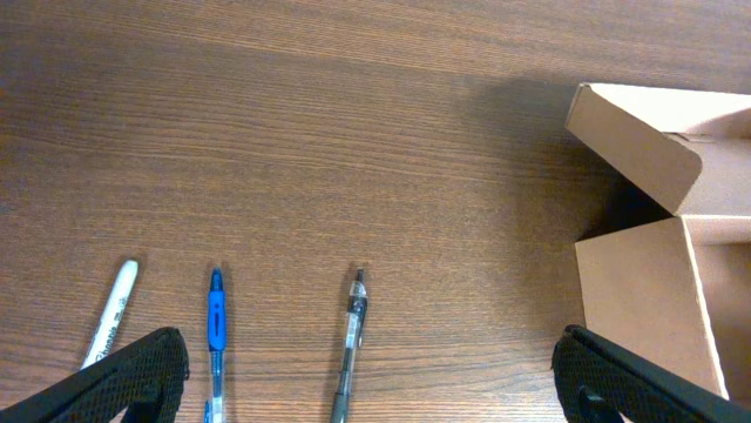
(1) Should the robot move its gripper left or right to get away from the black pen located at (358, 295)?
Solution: right
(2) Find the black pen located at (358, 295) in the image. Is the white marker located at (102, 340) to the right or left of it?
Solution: left
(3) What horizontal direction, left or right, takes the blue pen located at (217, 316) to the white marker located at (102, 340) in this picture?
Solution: left
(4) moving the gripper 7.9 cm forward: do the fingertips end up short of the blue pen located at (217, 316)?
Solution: yes
